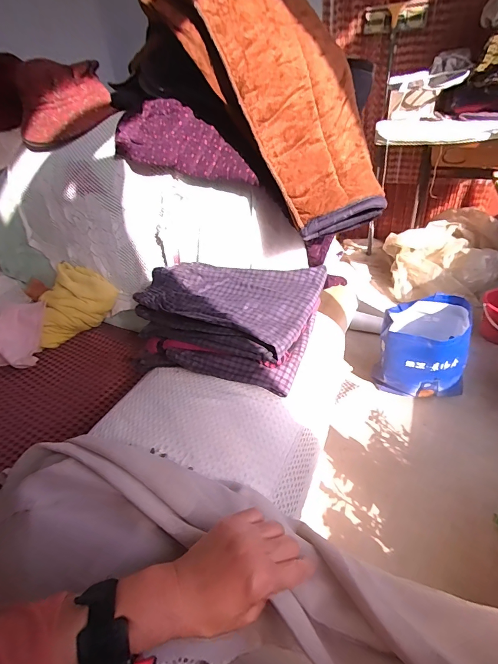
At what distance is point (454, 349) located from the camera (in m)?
1.121

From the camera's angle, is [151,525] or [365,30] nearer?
[151,525]

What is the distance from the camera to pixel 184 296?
26.43 inches

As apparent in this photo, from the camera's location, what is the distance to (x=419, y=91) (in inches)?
65.87

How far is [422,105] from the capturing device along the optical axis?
1682mm

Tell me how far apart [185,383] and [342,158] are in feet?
1.461

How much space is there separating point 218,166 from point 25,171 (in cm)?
60.5

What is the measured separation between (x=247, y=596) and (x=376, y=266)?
2166 millimetres

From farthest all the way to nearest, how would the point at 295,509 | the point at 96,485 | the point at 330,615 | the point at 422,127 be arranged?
the point at 422,127 > the point at 295,509 > the point at 96,485 > the point at 330,615

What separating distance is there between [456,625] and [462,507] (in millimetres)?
875

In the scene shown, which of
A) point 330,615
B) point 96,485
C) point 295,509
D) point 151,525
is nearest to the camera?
point 330,615

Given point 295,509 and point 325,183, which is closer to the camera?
point 295,509

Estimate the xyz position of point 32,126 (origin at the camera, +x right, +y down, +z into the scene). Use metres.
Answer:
(-0.508, -0.480, 0.869)

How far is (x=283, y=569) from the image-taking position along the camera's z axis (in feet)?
1.018

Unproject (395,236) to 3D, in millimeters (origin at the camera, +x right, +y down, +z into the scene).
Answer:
(796, -513, 1960)

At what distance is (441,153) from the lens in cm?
167.4

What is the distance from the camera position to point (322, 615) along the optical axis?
0.309 m

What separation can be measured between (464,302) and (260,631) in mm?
1211

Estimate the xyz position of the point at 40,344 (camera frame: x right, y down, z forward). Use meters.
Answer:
(-0.528, 0.032, 0.923)

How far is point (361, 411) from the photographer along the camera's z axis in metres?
1.257

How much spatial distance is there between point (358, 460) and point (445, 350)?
0.438 metres

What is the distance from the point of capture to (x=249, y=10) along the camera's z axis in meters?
0.621

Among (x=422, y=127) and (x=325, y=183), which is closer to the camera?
(x=325, y=183)
